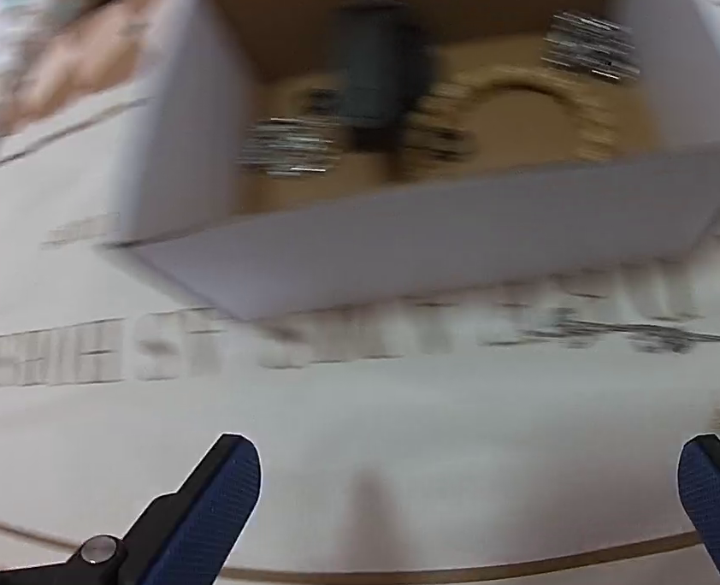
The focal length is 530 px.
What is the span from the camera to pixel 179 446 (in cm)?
19.2

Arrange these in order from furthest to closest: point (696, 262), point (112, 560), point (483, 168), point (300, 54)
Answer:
point (300, 54)
point (483, 168)
point (696, 262)
point (112, 560)

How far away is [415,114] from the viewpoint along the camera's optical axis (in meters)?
0.19

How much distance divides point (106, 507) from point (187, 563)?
0.468 ft

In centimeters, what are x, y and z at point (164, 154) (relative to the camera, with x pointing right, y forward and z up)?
(-6.6, 16.2, 4.4)

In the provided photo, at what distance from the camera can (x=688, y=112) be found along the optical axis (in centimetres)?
14.0

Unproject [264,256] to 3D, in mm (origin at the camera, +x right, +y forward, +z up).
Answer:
(-27, 146, 10)

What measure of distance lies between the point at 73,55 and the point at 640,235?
1.253 feet

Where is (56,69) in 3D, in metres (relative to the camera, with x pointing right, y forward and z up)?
(-0.237, 0.321, 0.160)

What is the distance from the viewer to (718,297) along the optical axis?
5.87 inches

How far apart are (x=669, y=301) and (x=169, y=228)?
168mm

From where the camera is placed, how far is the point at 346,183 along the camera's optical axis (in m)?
0.20

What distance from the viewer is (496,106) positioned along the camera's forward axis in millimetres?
197

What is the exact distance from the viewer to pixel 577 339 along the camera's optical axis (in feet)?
0.53

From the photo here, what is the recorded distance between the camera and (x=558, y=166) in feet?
0.35

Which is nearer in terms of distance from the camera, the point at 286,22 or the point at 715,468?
the point at 715,468

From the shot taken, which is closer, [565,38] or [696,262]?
[696,262]

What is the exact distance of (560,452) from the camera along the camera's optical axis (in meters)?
0.15

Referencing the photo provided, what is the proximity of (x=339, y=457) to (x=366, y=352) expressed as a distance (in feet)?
0.12

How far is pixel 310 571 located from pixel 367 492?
1.42 inches

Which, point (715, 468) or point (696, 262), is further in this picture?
point (696, 262)

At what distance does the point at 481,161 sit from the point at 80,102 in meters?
0.26

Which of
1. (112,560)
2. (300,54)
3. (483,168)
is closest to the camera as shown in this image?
(112,560)
